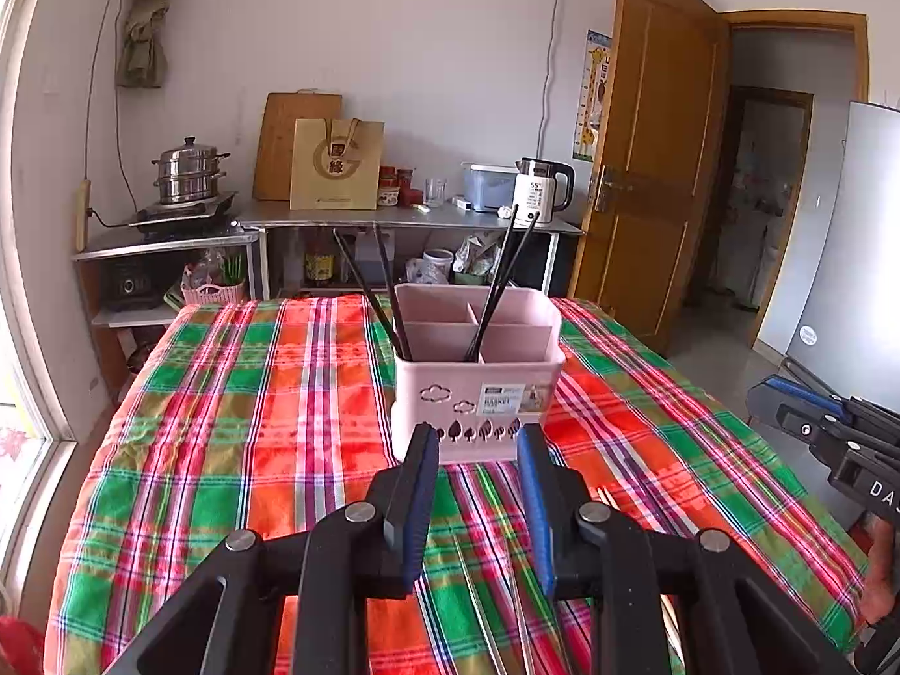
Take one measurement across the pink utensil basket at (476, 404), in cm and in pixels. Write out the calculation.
Actual span ≈ 13.9 cm
Opposite edges: (395, 371), (558, 378)
Apparent span = sqrt((558 - 395)^2 + (378 - 371)^2) = 163 px
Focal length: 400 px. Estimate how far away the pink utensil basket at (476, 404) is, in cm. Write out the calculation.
Distance from the camera = focal length * actual span / apparent span = 400 * 13.9 / 163 = 34.1 cm
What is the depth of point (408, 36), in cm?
128.2
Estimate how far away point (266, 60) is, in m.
1.131
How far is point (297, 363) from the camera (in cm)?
46.5
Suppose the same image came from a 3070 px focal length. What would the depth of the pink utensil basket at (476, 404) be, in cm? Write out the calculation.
Distance from the camera = focal length * actual span / apparent span = 3070 * 13.9 / 163 = 261.8 cm
